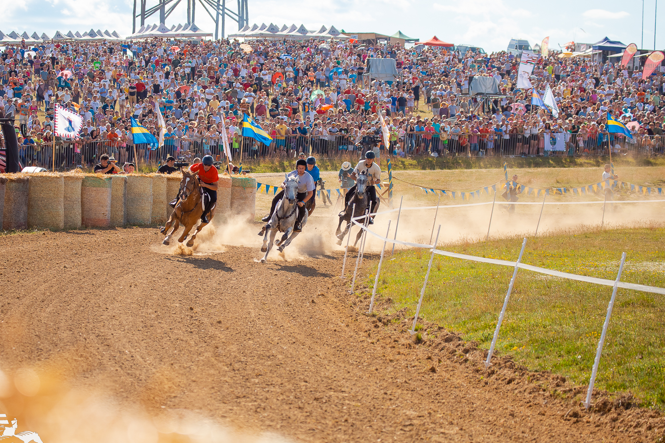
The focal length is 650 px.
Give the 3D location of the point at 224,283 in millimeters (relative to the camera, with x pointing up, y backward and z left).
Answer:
(-1163, -12246, 2039)

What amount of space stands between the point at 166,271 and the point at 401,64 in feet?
109

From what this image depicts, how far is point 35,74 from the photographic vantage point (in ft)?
116

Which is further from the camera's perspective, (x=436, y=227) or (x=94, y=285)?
(x=436, y=227)

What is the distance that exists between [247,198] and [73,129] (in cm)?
582

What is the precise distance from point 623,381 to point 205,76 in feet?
102

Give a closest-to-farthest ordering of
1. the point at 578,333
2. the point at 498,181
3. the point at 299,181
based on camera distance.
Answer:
the point at 578,333 < the point at 299,181 < the point at 498,181

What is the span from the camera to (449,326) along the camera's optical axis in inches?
378

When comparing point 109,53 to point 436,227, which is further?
point 109,53

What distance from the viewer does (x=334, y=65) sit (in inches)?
1567

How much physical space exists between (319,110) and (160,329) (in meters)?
25.4

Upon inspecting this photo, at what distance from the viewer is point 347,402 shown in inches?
264

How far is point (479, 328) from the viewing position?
931 centimetres

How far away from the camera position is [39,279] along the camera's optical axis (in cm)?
1087

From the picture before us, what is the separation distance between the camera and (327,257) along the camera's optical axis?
56.0ft

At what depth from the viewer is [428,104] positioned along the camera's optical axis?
38.7 metres

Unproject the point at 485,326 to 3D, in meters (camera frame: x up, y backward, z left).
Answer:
(-1.49, -9.35, -2.17)

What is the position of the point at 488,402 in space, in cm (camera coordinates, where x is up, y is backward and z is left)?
(-195, -710, -169)

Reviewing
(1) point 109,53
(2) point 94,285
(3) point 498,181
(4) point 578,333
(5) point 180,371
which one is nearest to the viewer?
(5) point 180,371

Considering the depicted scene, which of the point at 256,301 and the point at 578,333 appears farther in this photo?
the point at 256,301

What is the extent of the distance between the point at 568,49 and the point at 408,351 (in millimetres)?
55697

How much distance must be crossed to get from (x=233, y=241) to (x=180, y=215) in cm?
308

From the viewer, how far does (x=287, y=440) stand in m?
5.62
